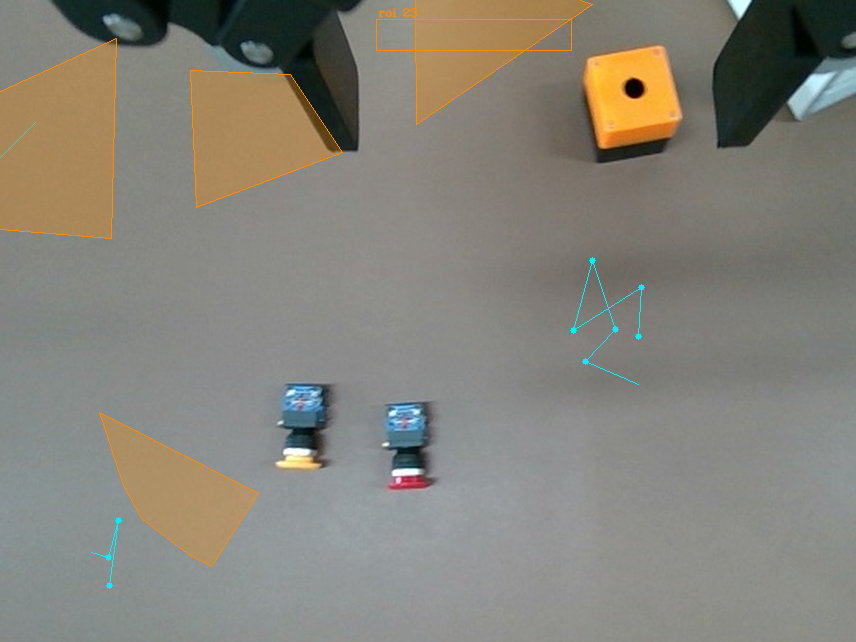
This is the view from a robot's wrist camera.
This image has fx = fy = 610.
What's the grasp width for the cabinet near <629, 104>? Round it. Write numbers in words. Eight centimetres
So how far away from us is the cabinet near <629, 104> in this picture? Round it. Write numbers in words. Fifty-six centimetres
